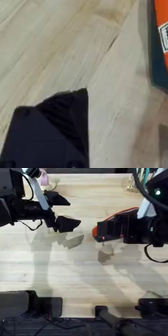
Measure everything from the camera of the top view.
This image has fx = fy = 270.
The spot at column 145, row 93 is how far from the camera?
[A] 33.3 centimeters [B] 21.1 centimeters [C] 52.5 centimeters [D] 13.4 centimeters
A

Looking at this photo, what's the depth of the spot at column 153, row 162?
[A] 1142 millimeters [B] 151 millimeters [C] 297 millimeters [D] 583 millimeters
C

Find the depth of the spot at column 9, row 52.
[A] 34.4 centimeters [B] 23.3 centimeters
A

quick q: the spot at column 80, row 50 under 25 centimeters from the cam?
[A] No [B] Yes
A

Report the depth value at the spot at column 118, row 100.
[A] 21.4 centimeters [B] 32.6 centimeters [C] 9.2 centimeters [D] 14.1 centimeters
B

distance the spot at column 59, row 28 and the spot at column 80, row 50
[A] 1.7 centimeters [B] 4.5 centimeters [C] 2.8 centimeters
B

